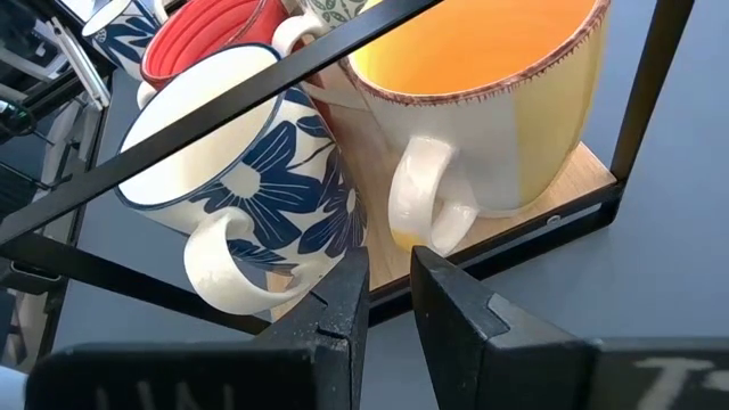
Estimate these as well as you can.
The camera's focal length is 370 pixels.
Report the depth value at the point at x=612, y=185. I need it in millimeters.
203 mm.
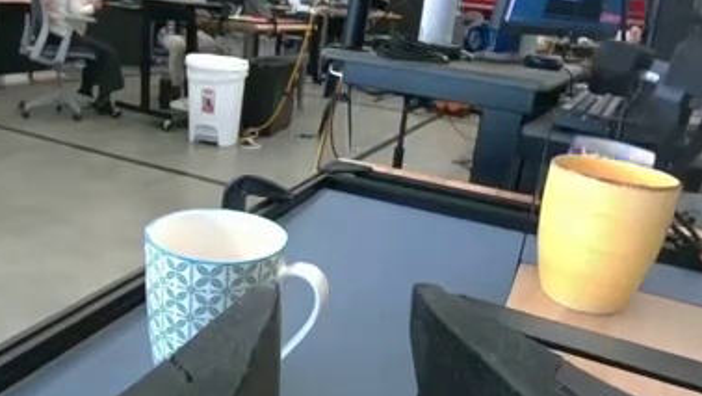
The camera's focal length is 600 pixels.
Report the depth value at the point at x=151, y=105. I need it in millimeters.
4081 mm.
